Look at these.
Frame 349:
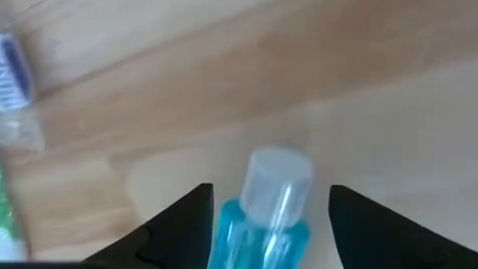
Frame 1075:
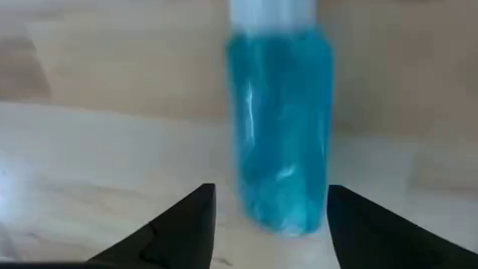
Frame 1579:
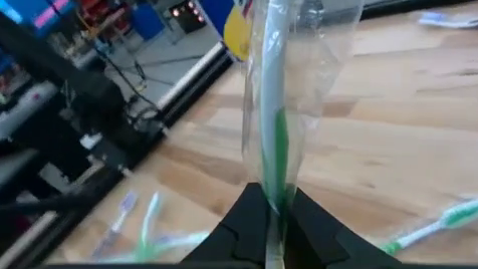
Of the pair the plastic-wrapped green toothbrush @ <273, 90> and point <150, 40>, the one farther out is point <150, 40>.
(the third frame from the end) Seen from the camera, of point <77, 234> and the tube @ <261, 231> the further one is point <77, 234>.
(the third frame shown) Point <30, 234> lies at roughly 63 cm from the camera.
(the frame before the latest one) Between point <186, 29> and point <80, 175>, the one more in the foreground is point <186, 29>.
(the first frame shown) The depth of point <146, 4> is 11 cm.
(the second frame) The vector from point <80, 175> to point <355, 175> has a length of 13 cm.
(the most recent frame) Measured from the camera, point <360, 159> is 33 cm away.
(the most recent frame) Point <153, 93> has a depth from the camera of 403 cm.
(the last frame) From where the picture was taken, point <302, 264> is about 7 cm away.
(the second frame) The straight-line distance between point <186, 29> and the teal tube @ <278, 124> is 5 cm.
